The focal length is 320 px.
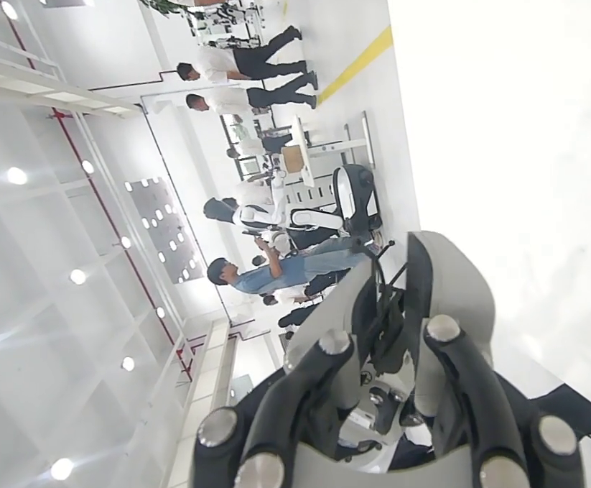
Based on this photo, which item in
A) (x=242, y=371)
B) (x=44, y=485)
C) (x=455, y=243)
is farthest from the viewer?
(x=242, y=371)

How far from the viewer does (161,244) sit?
660.1 cm

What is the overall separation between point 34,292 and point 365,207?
13.190ft

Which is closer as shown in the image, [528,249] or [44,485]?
[528,249]

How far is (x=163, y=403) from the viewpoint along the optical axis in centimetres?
552.5

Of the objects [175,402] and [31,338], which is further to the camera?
[175,402]

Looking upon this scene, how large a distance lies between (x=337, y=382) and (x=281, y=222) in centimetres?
293.6

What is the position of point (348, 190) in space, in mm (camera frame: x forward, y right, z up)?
(2937, 508, 489)

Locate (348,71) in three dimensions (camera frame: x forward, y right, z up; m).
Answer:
(2.914, 0.500, 1.555)

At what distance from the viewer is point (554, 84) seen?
21.6cm

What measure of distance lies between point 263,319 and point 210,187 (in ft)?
8.592

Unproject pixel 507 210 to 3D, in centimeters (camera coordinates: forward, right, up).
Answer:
(30.7, 23.2, 3.8)

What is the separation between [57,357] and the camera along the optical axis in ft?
15.005

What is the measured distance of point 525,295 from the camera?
0.306 m

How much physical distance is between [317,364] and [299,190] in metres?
3.621

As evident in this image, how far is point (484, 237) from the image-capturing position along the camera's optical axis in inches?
14.29

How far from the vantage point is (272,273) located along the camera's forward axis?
10.409ft

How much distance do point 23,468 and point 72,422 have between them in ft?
1.871

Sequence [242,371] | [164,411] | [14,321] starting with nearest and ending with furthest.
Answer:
[14,321], [164,411], [242,371]

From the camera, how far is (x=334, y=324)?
3.80 inches

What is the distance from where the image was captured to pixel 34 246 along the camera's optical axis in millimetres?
4917

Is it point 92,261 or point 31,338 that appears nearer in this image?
point 31,338

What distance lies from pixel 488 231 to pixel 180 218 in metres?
6.587
